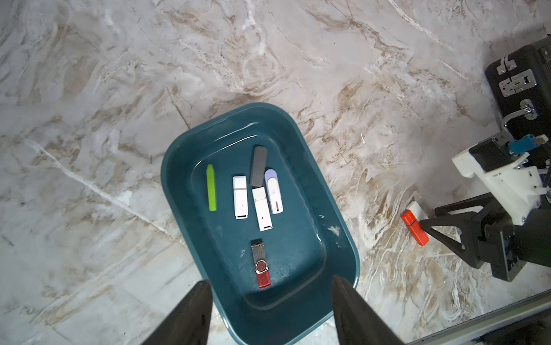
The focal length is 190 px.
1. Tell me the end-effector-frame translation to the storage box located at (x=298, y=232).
Right 1.4in, down 4.2in, forward 6.0in
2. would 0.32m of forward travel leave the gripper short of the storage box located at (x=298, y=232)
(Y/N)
N
